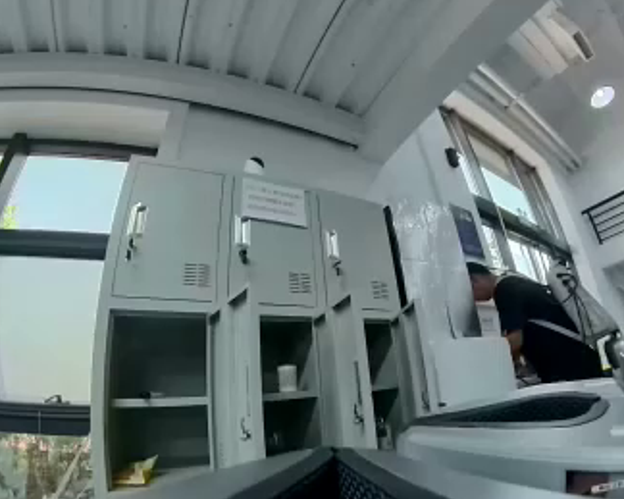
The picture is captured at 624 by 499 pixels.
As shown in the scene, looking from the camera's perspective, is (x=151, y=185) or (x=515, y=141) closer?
(x=151, y=185)

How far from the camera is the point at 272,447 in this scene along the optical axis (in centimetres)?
89.9

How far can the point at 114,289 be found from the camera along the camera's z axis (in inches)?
25.86

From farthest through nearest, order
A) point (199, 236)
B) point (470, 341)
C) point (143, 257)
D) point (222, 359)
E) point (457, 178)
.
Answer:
point (457, 178) > point (470, 341) > point (199, 236) > point (143, 257) > point (222, 359)

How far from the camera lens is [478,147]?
163.94 inches

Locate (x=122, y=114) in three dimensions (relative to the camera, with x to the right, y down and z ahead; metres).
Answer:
(-1.075, -0.804, 1.509)

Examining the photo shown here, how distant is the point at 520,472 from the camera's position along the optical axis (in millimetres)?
60

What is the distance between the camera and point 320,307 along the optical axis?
85.9 centimetres

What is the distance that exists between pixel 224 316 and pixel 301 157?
1403 millimetres

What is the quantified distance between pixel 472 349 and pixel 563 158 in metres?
6.90

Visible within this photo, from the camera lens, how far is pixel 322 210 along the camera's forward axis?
103.6cm

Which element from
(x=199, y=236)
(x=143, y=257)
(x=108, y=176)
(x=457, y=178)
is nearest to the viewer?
(x=143, y=257)

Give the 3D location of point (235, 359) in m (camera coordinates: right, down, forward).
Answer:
(-0.157, 0.217, 0.550)

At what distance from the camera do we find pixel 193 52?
1.57 meters

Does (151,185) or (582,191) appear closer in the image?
(151,185)

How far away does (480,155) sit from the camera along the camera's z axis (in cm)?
403.6

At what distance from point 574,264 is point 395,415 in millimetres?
5785

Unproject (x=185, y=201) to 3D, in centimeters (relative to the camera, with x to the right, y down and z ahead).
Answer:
(-37.0, -14.9, 84.6)

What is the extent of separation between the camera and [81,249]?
131.4 cm

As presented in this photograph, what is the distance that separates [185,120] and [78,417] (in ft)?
5.25

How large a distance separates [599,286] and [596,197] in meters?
2.10

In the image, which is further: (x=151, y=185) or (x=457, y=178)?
(x=457, y=178)

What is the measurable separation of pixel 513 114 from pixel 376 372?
18.222ft
